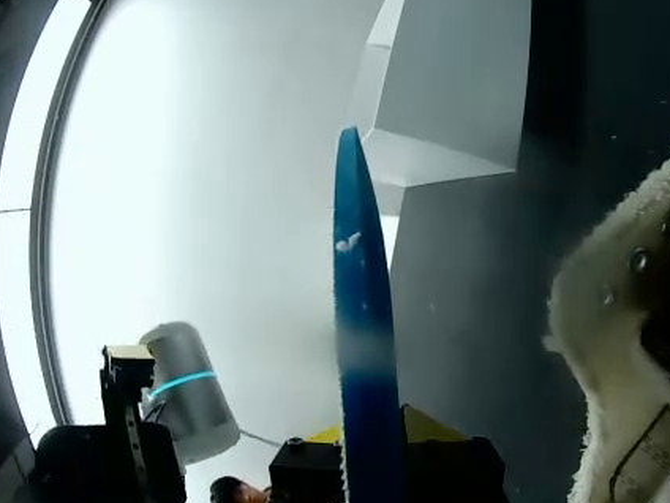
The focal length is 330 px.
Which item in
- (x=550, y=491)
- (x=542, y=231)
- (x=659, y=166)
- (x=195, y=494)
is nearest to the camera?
(x=659, y=166)

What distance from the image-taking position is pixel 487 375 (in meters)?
0.270

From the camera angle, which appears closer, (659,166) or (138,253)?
(659,166)

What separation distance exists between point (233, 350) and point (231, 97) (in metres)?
1.119

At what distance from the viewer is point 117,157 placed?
4.264 feet

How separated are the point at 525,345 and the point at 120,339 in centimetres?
170.9

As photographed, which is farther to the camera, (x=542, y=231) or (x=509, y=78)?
(x=509, y=78)

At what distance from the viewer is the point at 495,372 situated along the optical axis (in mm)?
259

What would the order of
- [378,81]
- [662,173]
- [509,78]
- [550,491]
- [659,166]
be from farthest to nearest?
[378,81], [509,78], [550,491], [659,166], [662,173]

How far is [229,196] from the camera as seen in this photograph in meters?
1.369

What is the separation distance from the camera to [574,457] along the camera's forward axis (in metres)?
0.141

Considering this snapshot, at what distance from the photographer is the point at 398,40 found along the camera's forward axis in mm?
255

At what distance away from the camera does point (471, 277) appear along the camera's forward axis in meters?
0.338

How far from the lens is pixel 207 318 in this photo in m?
1.397

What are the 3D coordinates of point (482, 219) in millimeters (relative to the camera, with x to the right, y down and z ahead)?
(156, -38, 331)

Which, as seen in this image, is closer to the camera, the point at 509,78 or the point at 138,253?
the point at 509,78

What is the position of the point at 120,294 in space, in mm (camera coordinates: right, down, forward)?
(-1042, 169, 1361)

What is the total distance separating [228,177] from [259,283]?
1.555ft

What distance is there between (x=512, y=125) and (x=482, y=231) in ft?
0.383

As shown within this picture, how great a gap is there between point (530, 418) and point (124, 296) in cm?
165.1

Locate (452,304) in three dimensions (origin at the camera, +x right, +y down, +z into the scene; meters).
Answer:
(0.137, 0.061, 0.369)

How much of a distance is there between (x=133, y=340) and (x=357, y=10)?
6.216ft

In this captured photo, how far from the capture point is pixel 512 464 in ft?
0.654
